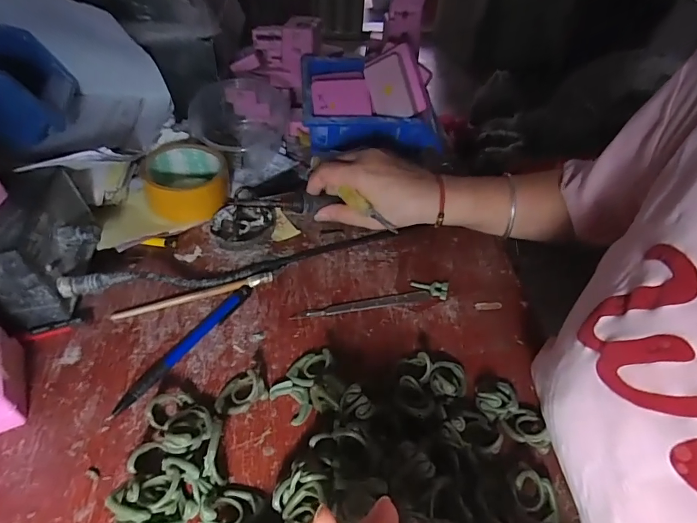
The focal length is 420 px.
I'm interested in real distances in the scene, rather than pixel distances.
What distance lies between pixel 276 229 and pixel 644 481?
1.216 ft

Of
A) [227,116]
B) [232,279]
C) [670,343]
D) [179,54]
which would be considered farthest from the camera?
[227,116]

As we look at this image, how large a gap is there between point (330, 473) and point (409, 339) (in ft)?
0.469

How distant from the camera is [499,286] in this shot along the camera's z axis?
1.361ft

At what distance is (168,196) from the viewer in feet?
1.410

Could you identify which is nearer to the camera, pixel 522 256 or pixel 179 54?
pixel 522 256

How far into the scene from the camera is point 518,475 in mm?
267

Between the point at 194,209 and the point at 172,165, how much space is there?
0.073 m

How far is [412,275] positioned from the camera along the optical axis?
42.0cm

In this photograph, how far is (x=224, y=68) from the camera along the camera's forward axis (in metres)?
0.534

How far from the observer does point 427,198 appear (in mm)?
399

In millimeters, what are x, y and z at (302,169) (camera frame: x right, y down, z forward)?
(-58, -114, 520)

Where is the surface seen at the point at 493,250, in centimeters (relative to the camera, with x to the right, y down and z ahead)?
(15.5, -1.2, 44.5)

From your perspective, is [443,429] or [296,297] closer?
[443,429]

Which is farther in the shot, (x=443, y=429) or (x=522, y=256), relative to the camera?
(x=522, y=256)

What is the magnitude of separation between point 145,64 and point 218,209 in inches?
7.35

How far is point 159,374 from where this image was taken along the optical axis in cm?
31.8

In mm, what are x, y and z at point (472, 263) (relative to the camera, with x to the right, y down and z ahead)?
(129, 2, 436)

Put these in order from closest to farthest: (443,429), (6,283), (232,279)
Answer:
(443,429) → (6,283) → (232,279)

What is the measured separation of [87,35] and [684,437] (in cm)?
57.7

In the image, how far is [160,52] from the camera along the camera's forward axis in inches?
18.55

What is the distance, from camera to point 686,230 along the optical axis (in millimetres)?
194

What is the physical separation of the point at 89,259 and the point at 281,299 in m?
0.182
